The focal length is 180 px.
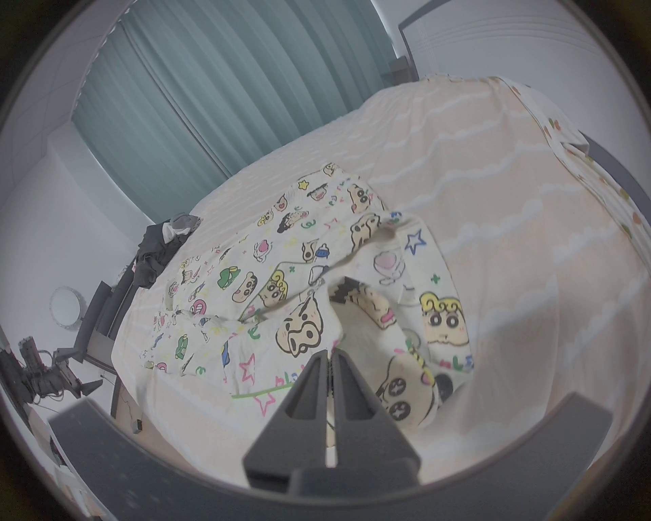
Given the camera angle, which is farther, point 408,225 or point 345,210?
point 345,210

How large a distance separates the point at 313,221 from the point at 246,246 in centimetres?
14.4

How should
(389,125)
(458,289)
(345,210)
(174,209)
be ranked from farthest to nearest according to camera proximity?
(174,209) → (389,125) → (345,210) → (458,289)

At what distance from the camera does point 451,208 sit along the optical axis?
0.15 metres

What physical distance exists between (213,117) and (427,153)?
1739 mm

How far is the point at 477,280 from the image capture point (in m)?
0.11

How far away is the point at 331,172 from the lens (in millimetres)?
327

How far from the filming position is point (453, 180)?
0.16m

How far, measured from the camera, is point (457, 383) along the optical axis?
78 mm

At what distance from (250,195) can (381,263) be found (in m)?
0.57

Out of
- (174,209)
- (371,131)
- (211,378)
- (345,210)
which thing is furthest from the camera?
(174,209)

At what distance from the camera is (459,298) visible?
0.362 ft

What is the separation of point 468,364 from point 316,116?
1.61m

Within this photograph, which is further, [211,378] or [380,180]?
[380,180]

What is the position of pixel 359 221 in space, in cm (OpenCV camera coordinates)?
(3.8, -4.3, 19.0)

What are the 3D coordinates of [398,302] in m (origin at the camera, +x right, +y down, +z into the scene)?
(0.060, 0.033, 0.132)

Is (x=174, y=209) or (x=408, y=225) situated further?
(x=174, y=209)

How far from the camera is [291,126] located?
119.3cm

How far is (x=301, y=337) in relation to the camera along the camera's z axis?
10.6 cm

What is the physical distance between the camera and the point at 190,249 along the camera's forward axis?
1.821 ft

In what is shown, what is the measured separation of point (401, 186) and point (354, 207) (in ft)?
0.24

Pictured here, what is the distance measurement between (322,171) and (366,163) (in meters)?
0.09

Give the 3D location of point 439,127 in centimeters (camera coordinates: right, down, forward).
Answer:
(17.6, -20.2, 19.8)
